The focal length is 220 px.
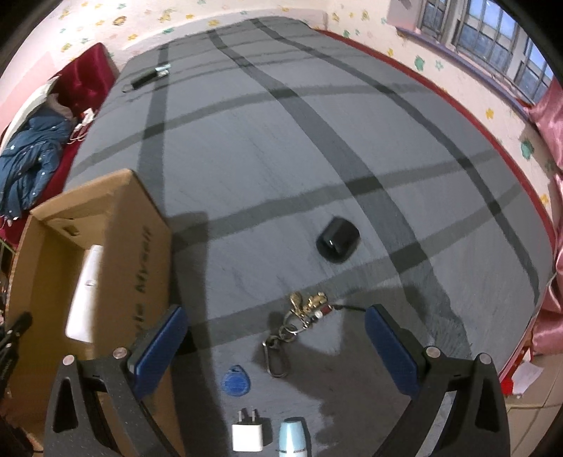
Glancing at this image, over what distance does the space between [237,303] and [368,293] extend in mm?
142

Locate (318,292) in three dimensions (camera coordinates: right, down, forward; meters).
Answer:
(0.043, 0.051, 0.222)

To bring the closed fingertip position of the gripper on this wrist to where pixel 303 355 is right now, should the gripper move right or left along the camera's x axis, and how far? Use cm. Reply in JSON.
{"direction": "right", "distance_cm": 2.4}

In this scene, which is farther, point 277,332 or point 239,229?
point 239,229

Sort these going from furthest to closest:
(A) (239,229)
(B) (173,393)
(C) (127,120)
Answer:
(C) (127,120) → (A) (239,229) → (B) (173,393)

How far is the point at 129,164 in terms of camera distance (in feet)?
1.05

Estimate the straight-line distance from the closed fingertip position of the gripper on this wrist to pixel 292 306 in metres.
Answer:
0.09

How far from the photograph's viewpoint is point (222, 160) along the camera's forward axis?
12.20 inches

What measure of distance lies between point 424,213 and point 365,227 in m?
0.11

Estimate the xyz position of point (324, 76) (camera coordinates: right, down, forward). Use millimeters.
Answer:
(132, -473, 467)

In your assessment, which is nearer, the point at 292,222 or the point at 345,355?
the point at 345,355

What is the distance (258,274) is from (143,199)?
0.471ft

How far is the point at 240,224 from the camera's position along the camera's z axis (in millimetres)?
259

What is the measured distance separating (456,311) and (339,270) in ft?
0.57

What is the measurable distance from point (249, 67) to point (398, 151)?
53.9 centimetres

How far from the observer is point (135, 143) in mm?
352

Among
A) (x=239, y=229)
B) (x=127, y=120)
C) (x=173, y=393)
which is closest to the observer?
(x=173, y=393)

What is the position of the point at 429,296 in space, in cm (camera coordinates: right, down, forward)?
(18.5, 6.5, 21.1)

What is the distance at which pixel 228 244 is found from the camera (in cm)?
24.7

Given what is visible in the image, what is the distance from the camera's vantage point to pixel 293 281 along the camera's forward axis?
8.96 inches

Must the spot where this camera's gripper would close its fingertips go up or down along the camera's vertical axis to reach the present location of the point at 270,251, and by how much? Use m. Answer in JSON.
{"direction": "up", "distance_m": 0.028}

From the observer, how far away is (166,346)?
8.1 centimetres

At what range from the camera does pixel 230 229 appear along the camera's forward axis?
0.839 ft

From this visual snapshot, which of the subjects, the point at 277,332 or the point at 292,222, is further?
the point at 292,222

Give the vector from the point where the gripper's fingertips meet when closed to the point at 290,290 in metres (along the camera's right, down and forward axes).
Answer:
(0.012, 0.012, 0.094)

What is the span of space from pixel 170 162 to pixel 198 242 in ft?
0.57

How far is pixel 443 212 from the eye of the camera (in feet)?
0.87
